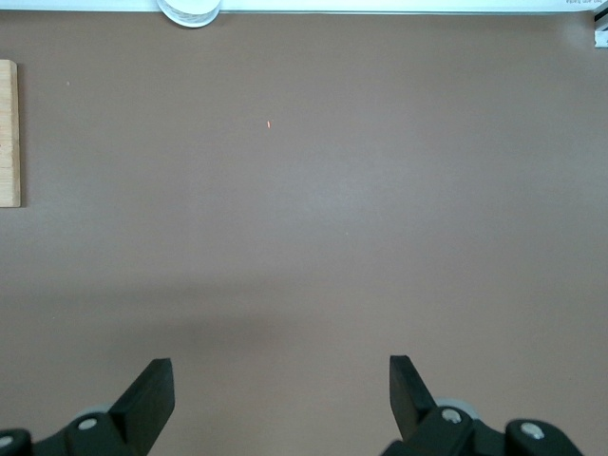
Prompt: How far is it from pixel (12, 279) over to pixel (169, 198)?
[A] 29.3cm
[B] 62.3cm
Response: [A] 29.3cm

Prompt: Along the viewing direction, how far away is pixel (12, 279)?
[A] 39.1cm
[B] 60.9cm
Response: [B] 60.9cm

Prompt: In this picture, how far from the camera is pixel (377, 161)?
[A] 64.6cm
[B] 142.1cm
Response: [A] 64.6cm

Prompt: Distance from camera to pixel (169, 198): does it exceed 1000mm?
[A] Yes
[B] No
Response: [B] No

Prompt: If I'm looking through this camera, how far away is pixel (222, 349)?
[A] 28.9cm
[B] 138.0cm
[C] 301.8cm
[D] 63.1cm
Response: [D] 63.1cm

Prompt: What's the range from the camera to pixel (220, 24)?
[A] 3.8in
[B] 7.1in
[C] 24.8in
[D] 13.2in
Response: [C] 24.8in

